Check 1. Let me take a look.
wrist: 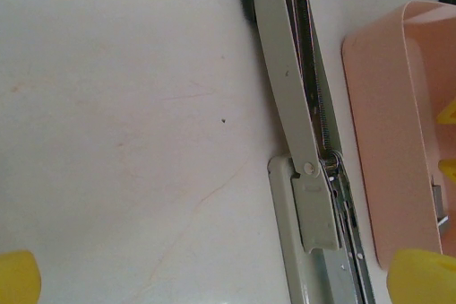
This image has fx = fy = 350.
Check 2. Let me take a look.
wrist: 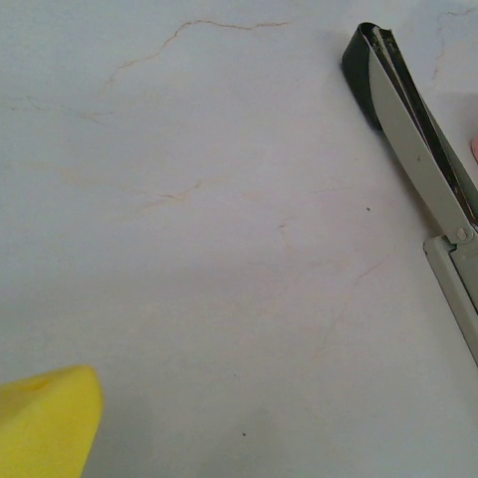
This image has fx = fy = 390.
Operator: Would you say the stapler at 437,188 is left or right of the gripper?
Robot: right
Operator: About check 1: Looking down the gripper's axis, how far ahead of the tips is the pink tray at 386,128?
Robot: 5 inches
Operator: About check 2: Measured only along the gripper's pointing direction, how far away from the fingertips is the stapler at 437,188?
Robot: 5 inches
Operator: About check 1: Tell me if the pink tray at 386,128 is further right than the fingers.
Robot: yep
